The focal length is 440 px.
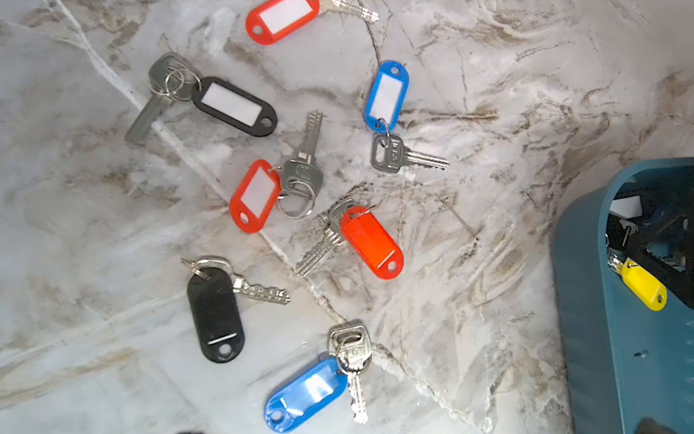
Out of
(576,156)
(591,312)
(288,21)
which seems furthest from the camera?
(576,156)

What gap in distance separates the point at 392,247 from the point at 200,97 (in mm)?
136

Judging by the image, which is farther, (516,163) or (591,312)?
(516,163)

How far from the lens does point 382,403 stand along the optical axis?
265 mm

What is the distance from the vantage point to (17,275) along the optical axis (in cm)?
24.8

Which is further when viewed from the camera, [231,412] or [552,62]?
[552,62]

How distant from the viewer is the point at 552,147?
0.991 ft

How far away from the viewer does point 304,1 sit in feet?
0.926

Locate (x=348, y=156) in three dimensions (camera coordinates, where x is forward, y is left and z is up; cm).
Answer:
(27.9, -0.3, 3.5)

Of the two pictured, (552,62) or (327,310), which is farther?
(552,62)

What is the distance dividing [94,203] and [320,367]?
0.474 feet

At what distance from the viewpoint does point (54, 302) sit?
0.249m

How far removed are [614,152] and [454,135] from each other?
136 millimetres

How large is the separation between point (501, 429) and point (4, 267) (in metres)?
0.284

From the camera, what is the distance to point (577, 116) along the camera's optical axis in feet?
1.014

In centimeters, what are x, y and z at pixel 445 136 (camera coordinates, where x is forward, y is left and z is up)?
(29.0, -6.8, 5.1)

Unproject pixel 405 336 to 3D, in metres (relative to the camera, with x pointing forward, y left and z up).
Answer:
(0.271, -0.038, -0.068)

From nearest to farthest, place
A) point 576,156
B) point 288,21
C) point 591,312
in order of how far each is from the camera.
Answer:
point 591,312
point 288,21
point 576,156

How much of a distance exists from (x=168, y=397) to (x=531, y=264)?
8.96 inches

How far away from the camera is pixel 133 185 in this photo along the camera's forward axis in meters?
0.260

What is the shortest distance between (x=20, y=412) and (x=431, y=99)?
0.268 meters

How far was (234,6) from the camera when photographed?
280 mm

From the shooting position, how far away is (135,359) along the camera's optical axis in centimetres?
25.1
